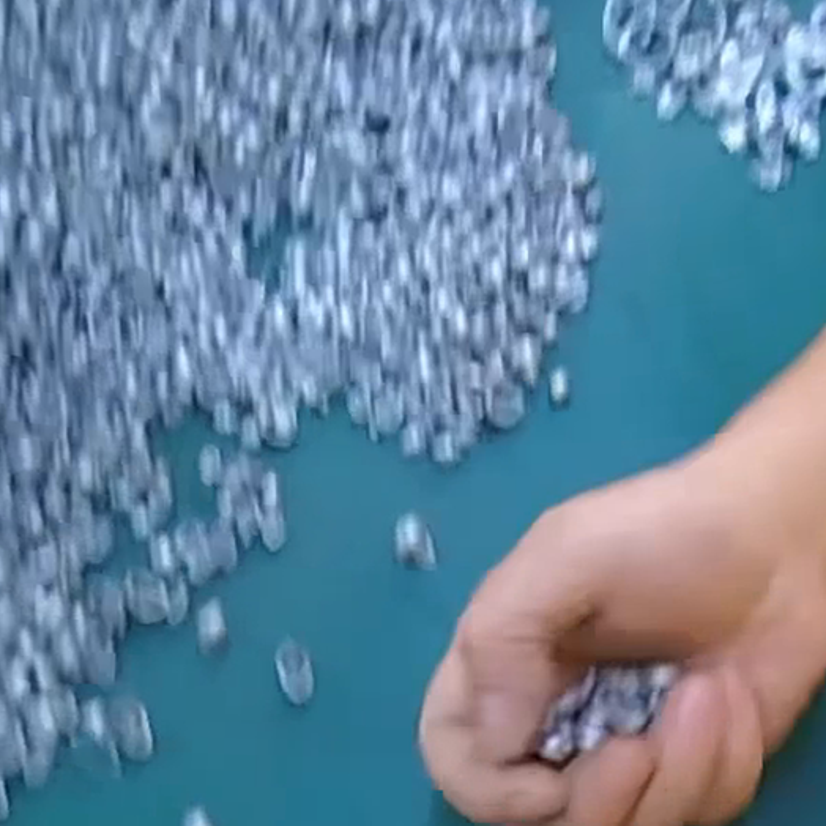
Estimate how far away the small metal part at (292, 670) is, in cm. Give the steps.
Endpoints: (288, 641), (301, 707)
Real size ≈ 2.0 cm
Apparent size = √((301 − 288)² + (707 − 641)²) = 67 px
Focal length ≈ 1180 px
Depth = focal length × real size ÷ apparent size = 1180 × 2.0 ÷ 67 = 35.2 cm
